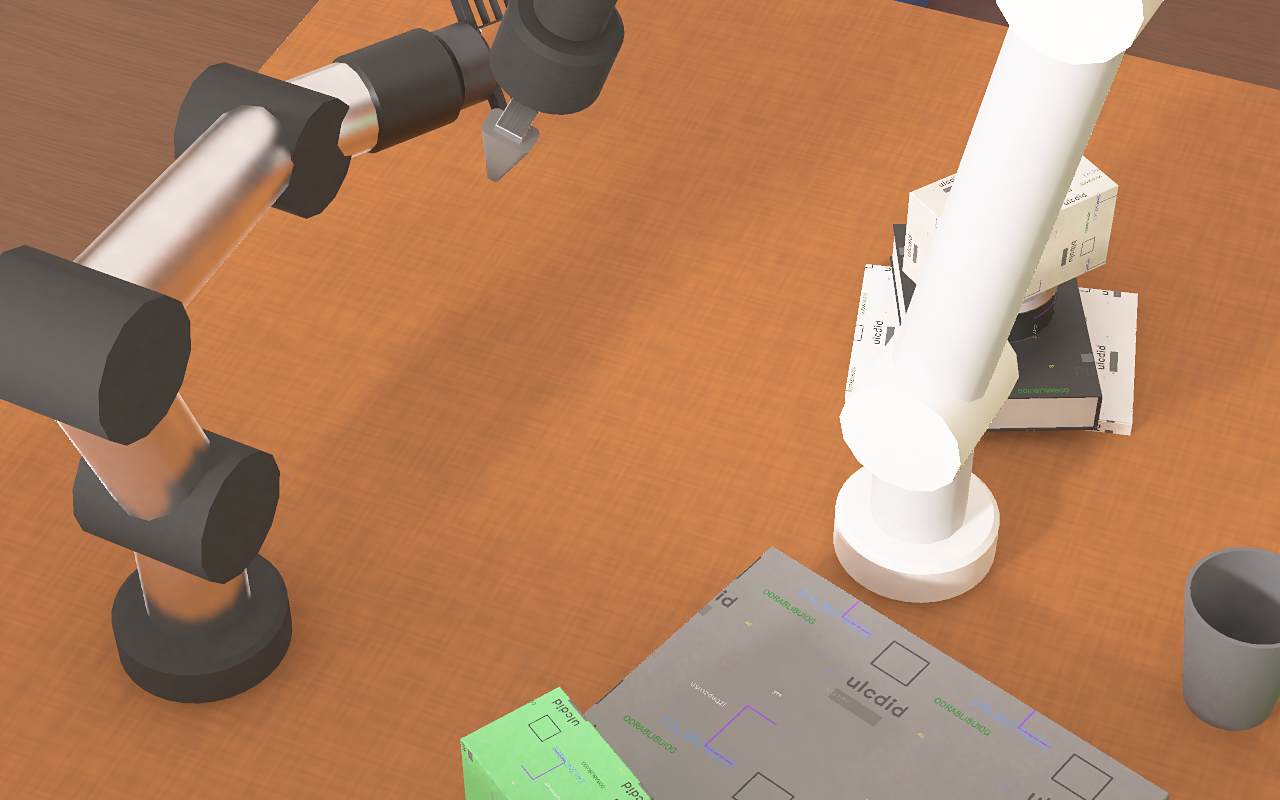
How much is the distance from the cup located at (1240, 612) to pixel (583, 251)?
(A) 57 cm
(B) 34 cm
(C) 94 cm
A

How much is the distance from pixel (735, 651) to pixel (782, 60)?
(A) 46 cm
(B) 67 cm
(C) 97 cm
B

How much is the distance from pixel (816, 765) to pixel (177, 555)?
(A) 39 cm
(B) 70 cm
A

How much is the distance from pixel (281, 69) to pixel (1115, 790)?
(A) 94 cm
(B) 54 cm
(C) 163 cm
A

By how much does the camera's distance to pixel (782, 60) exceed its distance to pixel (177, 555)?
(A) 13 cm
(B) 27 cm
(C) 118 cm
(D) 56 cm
D

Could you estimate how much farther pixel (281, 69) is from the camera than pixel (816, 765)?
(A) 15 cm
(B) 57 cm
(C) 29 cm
B

